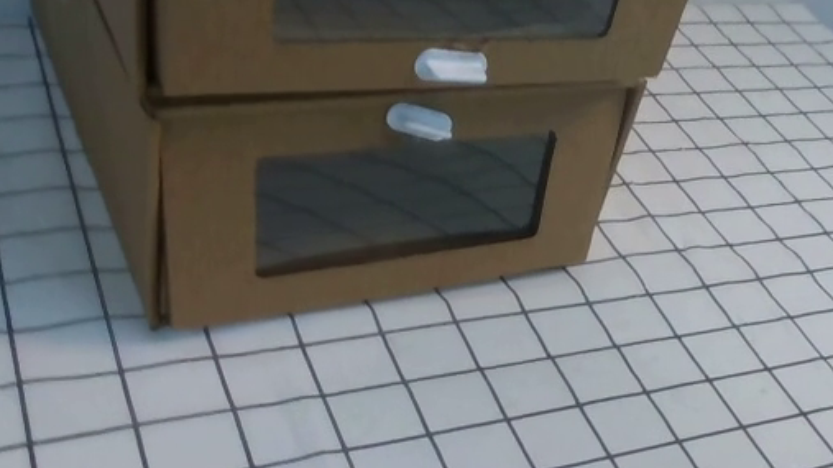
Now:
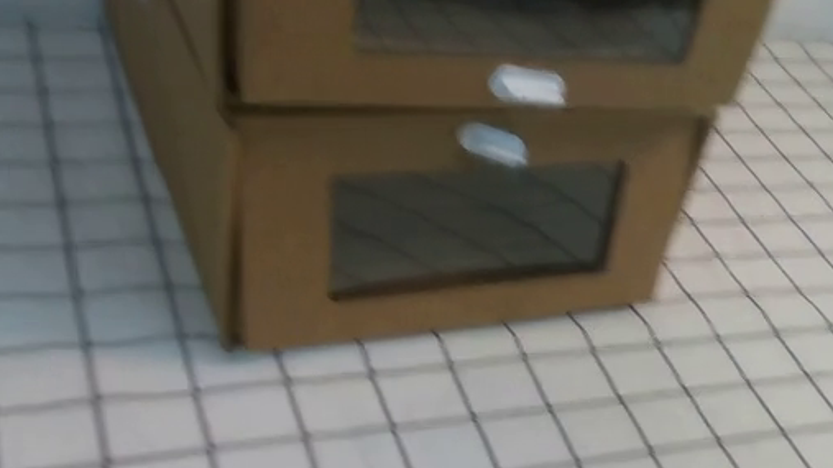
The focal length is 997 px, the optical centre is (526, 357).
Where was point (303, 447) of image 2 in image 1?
[231, 418]
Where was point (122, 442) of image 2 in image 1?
[46, 423]
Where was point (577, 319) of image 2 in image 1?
[510, 283]
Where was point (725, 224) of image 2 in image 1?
[659, 186]
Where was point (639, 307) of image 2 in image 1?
[573, 270]
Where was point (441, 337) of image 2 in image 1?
[373, 307]
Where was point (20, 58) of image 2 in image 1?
out of view
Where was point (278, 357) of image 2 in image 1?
[207, 333]
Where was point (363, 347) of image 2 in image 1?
[294, 320]
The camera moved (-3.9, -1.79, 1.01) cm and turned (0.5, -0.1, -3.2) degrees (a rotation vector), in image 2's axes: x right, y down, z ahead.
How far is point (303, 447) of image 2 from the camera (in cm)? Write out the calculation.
Same point in image 1: (231, 418)
Lens distortion: small
Corrected for the turn = (231, 418) rotated by (-0.5, 0.1, 3.2) degrees = (230, 410)
Disparity in x = 230 - 303 = -73 px
Pixels from centre = 230 - 526 = -296 px
Depth = (focal length * move right - pixels from centre * move ahead) / disparity = (997 * (-3.9) - (-296) * 1.01) / (-73) = (-3888.3 - (-298.96)) / (-73) = -3589.34 / (-73) = 49.2 cm
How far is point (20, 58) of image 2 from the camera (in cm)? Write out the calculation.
Same point in image 1: out of view, so can't triangulate
Estimated depth ≈ 64.2 cm
